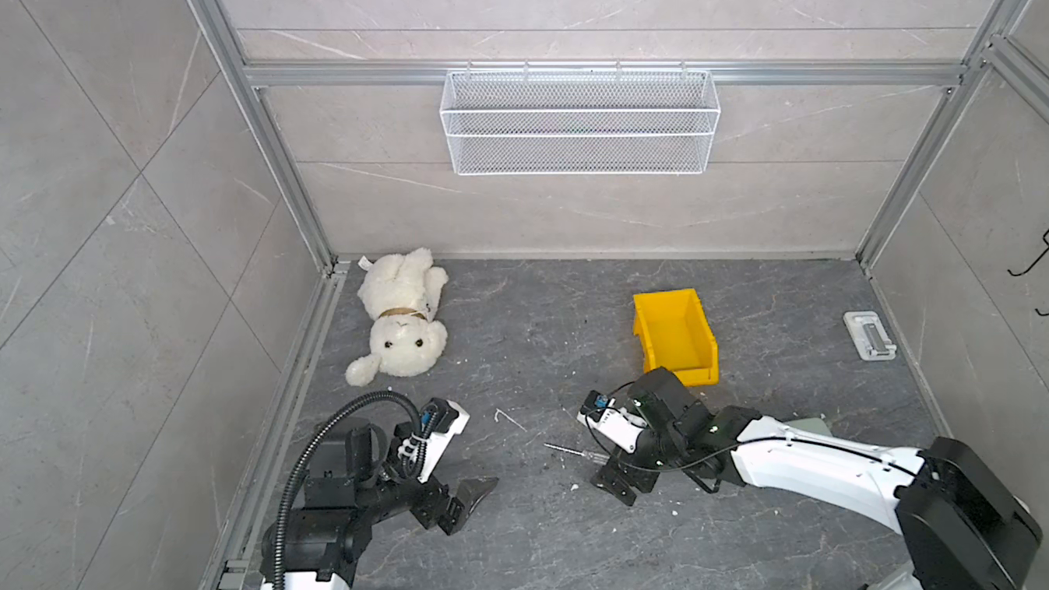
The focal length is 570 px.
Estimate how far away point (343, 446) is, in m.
0.570
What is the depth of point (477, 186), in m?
1.126
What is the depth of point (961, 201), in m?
0.996
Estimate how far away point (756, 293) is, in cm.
117.6
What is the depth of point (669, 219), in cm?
120.2
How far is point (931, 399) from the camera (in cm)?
107.6
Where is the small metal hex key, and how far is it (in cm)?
(511, 419), 98.8 cm
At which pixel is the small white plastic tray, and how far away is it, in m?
(865, 328), 1.099 m
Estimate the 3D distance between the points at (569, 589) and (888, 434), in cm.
59.7
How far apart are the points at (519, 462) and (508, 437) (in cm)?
5.1
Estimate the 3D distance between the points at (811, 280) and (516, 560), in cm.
81.9
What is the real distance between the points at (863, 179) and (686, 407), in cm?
72.0
